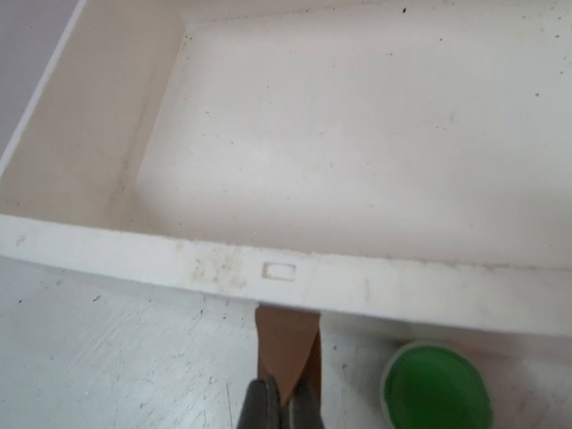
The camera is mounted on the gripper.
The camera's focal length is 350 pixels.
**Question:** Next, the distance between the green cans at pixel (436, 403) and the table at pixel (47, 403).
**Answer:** Around 178 mm.

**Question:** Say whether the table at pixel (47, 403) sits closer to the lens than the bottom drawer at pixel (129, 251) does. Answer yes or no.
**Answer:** No.

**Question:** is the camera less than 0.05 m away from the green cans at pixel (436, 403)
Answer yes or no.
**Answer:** No.

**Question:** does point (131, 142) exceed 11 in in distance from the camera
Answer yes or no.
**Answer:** No.

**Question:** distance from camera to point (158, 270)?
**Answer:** Around 105 mm.

